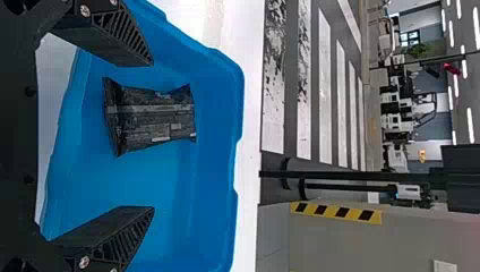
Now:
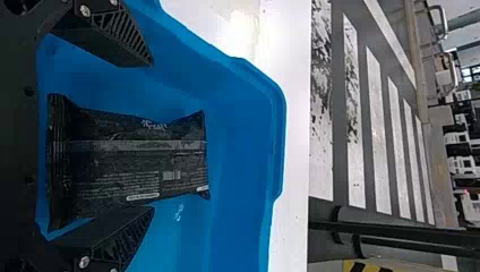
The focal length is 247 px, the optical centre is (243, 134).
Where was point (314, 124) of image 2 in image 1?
[268, 84]
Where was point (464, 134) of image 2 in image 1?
[396, 94]
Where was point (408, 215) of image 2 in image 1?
[345, 164]
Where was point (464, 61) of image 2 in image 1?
[403, 26]
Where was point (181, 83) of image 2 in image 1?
[173, 64]
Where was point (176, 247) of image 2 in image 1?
[175, 173]
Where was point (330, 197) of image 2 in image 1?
[280, 150]
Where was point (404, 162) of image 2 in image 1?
[345, 119]
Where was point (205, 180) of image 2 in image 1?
[194, 130]
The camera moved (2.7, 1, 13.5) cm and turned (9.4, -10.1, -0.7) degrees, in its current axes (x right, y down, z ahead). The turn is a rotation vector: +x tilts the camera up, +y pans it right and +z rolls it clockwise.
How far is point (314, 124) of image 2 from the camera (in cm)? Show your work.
Match in image 1: (268, 84)
Lens distortion: small
Without the rotation = (268, 84) rotated by (-9.4, 10.1, 0.7) degrees = (313, 125)
Parallax in x = 313 - 314 = -1 px, too small to triangulate
Estimated depth ≈ 204.3 cm
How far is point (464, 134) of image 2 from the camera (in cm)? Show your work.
Match in image 1: (396, 94)
Lens distortion: small
Without the rotation = (396, 94) rotated by (-9.4, 10.1, 0.7) degrees = (462, 135)
Parallax in x = 462 - 464 = -2 px, too small to triangulate
Estimated depth ≈ 731.4 cm
